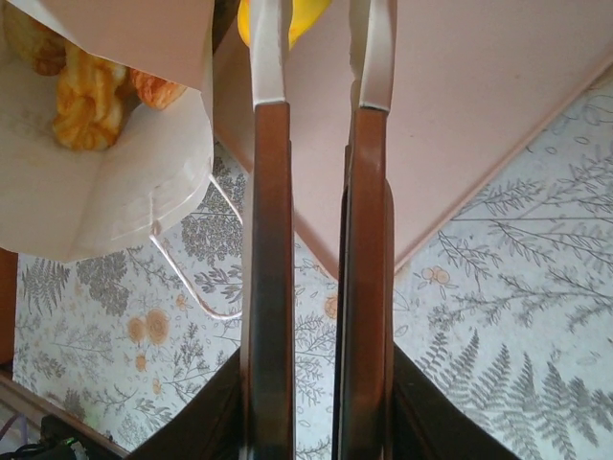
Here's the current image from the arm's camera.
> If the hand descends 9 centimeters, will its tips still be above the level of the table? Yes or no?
yes
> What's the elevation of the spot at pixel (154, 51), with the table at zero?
13.2 centimeters
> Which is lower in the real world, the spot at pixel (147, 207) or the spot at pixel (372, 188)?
the spot at pixel (147, 207)
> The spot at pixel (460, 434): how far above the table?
20.5 centimeters
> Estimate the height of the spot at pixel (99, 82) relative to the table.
8.0 centimeters
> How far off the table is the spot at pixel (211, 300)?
0.0 centimeters
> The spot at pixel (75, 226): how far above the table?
11.0 centimeters
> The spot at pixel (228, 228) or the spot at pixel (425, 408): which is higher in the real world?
the spot at pixel (425, 408)
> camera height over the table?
26.5 centimeters
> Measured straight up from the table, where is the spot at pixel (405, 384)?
19.7 centimeters
